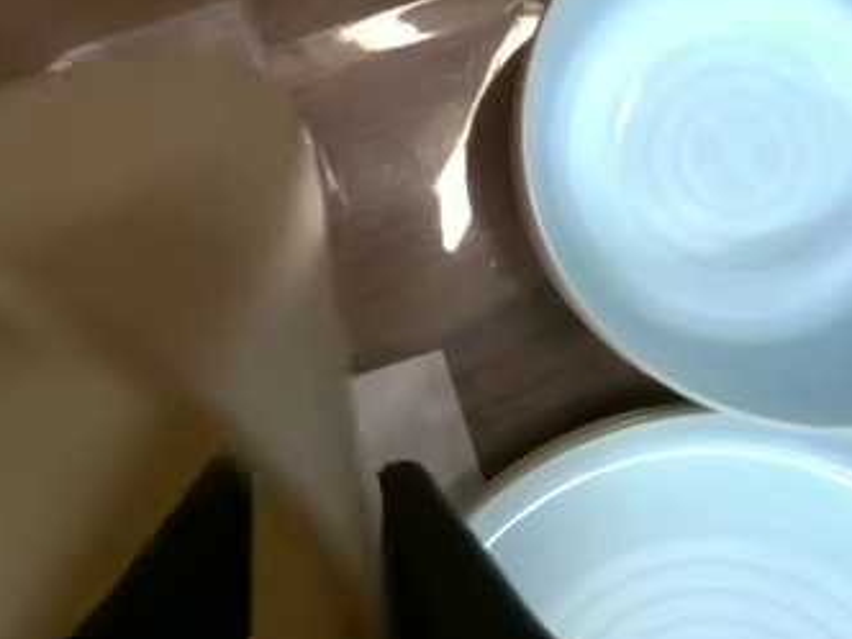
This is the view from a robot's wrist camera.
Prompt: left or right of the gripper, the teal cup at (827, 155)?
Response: Right, as far as I can tell.

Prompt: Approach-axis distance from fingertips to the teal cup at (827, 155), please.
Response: It's 119 millimetres.

